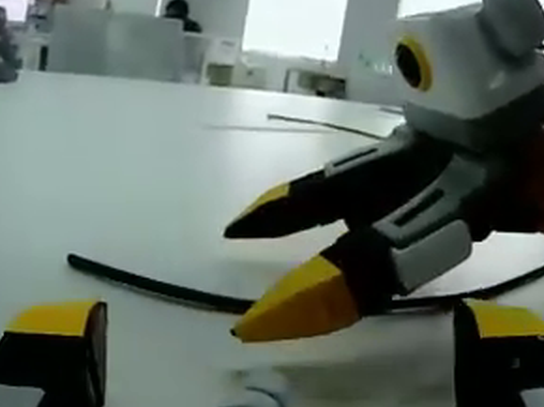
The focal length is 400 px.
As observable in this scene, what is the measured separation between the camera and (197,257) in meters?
0.248

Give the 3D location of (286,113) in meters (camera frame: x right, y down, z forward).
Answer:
(0.033, -0.209, 0.910)

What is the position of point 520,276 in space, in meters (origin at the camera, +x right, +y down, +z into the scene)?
(0.191, 0.066, 0.265)

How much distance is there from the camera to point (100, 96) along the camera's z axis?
0.736 metres

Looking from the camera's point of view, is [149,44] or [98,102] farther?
[149,44]

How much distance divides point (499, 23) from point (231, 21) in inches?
212.30

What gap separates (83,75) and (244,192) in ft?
2.918

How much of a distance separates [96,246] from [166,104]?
1.952 feet

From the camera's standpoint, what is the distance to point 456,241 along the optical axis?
0.143m

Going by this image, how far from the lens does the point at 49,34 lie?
99.7 cm

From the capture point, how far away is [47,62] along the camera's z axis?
102.6cm

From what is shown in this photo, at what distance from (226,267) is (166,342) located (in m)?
0.079

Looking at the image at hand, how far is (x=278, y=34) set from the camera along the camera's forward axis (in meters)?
4.222

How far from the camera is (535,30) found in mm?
131

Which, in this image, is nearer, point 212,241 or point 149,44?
point 212,241

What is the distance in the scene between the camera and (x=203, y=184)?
37.2 centimetres

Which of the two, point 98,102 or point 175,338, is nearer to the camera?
point 175,338

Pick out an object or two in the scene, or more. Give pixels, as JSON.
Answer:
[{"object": "cable", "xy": [143, 284]}]
